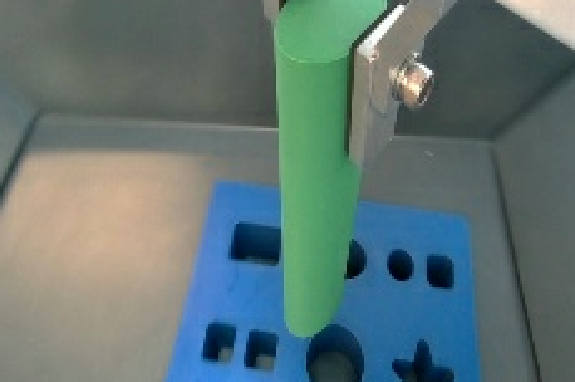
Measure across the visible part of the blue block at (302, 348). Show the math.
Real size: about 22.8 cm
Edge pixels: (174, 348), (475, 348)
Size in the image = 475 - 174 = 301 px
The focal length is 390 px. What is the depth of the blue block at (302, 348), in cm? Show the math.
Depth = focal length * real size / size in the image = 390 * 22.8 / 301 = 29.5 cm
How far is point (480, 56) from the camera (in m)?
0.393
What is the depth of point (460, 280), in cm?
31.9
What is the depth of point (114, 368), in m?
0.337
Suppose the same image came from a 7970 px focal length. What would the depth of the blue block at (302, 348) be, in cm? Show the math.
Depth = focal length * real size / size in the image = 7970 * 22.8 / 301 = 603.7 cm
